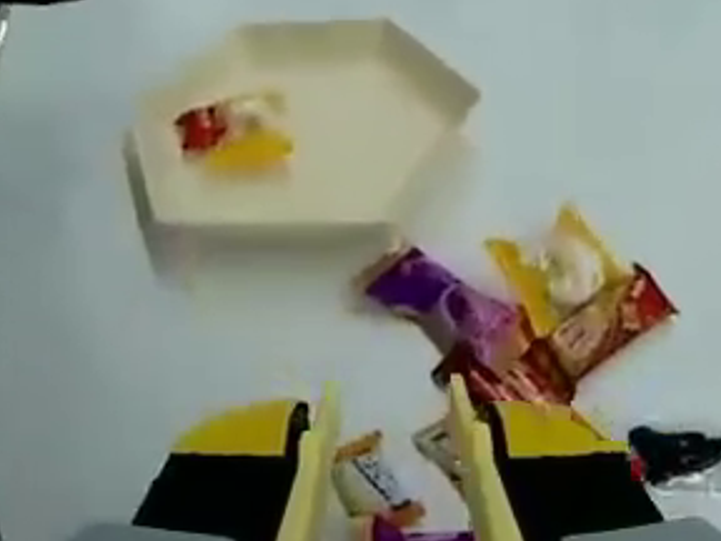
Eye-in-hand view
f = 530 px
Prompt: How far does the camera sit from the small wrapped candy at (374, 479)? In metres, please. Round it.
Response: Depth: 0.20 m.

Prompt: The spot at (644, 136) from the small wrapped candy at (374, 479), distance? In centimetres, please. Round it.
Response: Best guess: 28 cm.

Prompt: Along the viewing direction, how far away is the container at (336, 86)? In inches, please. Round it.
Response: I'd say 14 in.

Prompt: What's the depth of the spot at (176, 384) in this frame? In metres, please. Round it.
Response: Estimated at 0.24 m.

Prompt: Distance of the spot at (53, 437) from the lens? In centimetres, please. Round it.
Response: The depth is 22 cm.

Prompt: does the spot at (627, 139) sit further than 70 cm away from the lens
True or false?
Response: False.

